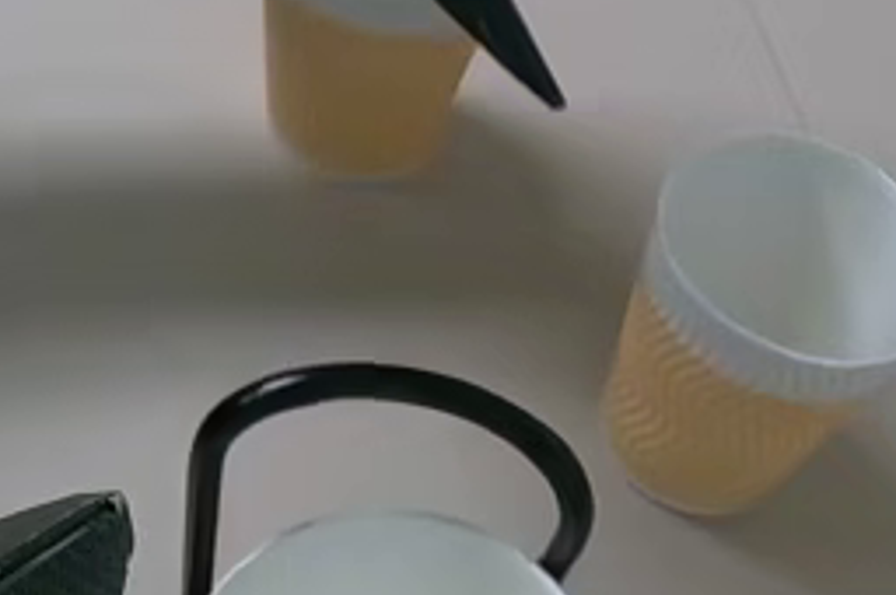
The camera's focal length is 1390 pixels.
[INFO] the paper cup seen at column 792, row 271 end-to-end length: 9.6 centimeters
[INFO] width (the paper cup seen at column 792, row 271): 6.5 centimeters
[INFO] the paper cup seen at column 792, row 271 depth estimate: 35.9 centimeters
